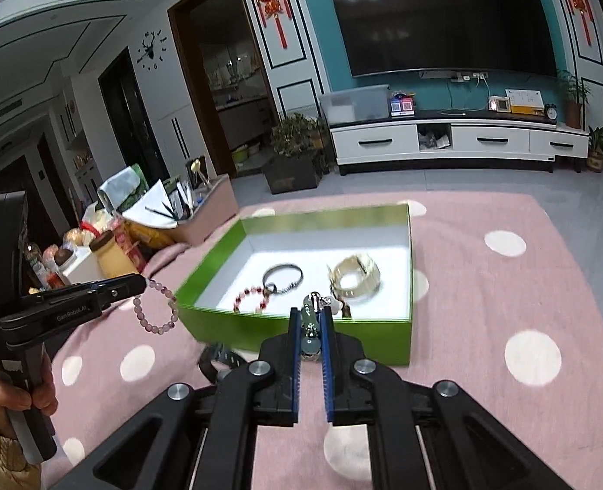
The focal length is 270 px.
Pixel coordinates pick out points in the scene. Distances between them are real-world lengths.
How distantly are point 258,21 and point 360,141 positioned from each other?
1384 millimetres

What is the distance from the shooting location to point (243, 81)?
363.5 cm

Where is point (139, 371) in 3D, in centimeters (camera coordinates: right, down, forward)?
(-23.4, 18.0, 30.1)

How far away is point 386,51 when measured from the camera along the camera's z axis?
4.874 ft

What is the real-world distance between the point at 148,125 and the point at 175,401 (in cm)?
362.5

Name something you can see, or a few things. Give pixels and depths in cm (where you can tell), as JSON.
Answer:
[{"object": "small green pendant charm", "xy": [309, 335], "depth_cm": 11.8}, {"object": "pink bead bracelet", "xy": [155, 308]}]

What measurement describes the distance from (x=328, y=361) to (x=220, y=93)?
422.0 centimetres

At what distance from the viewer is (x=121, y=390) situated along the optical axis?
0.274 metres

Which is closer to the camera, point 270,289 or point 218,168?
point 270,289

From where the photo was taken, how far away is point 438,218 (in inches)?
16.59

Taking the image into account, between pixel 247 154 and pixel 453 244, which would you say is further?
pixel 247 154

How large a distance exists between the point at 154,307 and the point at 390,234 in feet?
1.382

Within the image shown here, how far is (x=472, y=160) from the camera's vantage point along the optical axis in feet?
4.947

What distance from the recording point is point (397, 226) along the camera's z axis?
0.367 meters

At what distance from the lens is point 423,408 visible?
6.2 cm

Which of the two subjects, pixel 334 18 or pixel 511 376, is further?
pixel 334 18

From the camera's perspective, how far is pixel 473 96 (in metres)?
1.457

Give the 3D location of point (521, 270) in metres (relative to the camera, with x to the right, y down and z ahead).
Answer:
(0.294, 0.033, 0.269)
